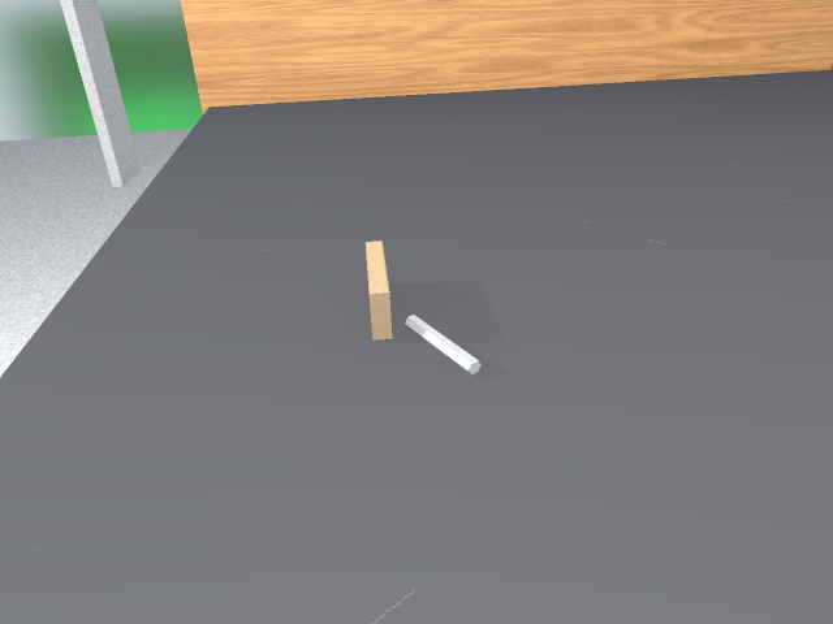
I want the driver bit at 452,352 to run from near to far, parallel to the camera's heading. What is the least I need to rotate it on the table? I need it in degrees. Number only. 32
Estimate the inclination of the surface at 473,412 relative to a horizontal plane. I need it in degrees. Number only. 0
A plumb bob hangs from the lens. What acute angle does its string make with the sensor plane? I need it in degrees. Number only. 29
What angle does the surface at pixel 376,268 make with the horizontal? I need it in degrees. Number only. 0
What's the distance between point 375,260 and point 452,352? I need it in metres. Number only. 0.071
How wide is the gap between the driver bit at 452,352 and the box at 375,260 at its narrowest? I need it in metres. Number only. 0.007
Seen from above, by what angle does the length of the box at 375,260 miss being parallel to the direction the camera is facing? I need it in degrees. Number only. 5
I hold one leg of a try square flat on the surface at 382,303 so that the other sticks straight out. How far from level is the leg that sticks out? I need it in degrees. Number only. 0
